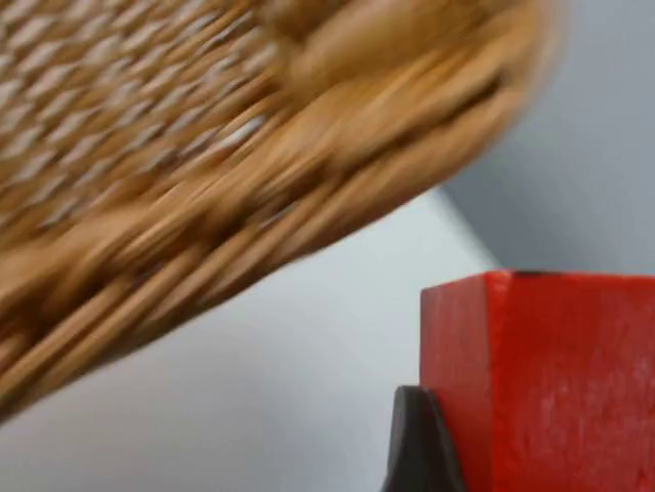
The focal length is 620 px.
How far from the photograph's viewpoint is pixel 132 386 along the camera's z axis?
0.264 meters

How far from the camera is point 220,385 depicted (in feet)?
0.937

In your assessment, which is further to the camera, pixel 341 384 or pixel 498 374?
pixel 341 384

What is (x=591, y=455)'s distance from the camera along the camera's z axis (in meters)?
0.086

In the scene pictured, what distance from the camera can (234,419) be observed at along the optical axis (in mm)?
281

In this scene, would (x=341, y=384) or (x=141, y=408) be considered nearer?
(x=141, y=408)

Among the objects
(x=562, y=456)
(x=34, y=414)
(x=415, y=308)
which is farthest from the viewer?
(x=415, y=308)

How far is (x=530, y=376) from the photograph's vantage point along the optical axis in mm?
87

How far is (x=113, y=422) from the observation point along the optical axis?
0.832 feet

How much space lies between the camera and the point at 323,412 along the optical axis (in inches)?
12.08

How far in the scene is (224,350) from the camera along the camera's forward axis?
29.5 cm

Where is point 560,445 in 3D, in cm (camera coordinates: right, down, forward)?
(3.2, 2.5, 8.6)

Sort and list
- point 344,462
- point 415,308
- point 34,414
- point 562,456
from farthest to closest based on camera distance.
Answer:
1. point 415,308
2. point 344,462
3. point 34,414
4. point 562,456

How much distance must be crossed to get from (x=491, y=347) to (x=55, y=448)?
204 mm

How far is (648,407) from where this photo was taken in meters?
0.087

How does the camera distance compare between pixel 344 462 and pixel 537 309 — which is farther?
pixel 344 462

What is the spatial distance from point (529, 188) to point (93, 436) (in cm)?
33.9

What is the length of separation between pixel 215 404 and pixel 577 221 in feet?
0.971

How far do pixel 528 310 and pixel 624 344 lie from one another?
0.048 feet

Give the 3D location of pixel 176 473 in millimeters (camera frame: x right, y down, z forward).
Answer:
(-61, 85, 256)

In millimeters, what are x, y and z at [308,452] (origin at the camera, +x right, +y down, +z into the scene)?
(-8, 88, 292)

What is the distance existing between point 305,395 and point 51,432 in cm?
11.6
